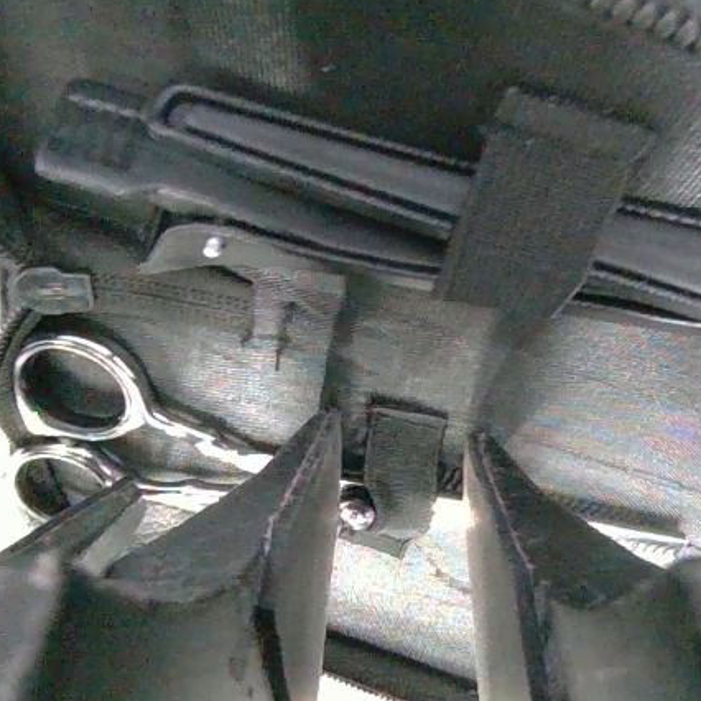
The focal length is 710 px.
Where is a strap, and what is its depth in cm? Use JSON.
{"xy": [558, 157], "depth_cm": 9.2}
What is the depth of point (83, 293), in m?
0.130
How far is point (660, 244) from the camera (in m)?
0.099
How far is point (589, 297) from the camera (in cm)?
11.5
